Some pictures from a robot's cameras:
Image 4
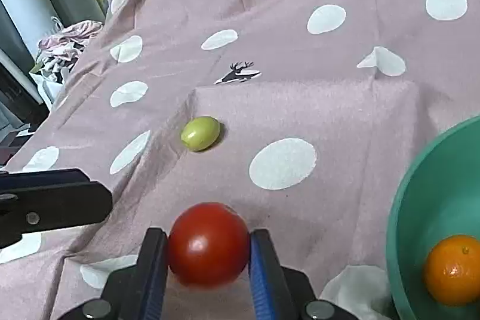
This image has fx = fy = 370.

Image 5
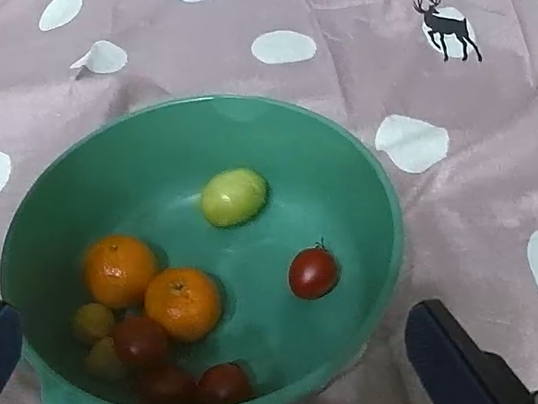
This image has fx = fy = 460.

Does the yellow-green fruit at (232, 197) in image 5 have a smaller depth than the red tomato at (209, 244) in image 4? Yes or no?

no

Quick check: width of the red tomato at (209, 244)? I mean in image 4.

about 2.6 cm

